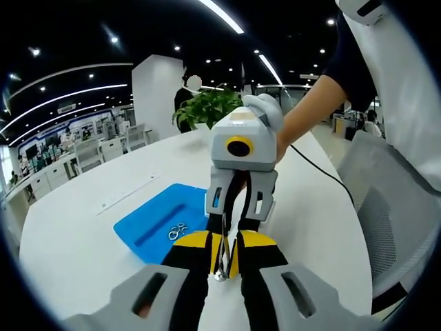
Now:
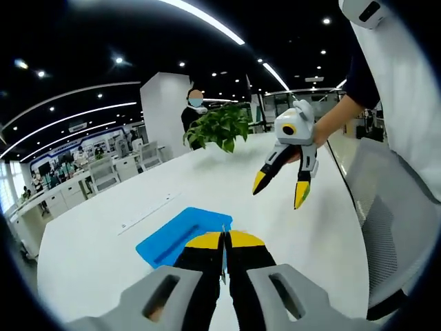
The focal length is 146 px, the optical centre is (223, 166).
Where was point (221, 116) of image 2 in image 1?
[214, 97]
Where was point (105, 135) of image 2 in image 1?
[93, 117]
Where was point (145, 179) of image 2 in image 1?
[130, 159]
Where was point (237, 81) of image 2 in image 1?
[230, 69]
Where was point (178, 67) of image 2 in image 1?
[173, 50]
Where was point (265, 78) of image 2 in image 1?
[259, 69]
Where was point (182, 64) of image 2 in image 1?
[177, 48]
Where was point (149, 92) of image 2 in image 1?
[140, 75]
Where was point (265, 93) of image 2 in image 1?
[258, 85]
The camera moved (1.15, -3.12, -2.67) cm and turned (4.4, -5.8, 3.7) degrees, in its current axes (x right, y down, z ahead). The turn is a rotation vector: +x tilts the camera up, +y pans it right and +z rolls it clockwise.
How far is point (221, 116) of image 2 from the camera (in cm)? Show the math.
Same point in image 1: (214, 97)
Lens distortion: too large to triangulate
Depth ≈ 78.6 cm
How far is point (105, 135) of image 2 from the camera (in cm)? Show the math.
Same point in image 1: (93, 117)
Lens distortion: too large to triangulate
Depth ≈ 411.9 cm
